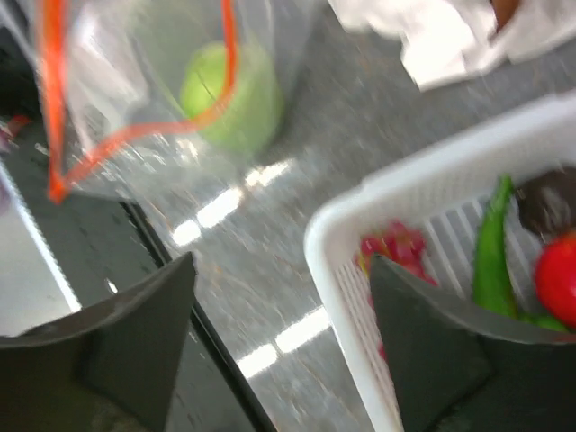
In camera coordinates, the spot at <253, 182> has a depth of 387 millimetres.
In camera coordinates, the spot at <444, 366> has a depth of 80 millimetres.
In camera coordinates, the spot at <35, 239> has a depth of 444 millimetres.
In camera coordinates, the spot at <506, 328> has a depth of 73 millimetres.
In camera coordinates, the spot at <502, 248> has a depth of 309 millimetres.
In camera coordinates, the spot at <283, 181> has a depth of 380 millimetres.
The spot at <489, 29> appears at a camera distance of 316 millimetres.
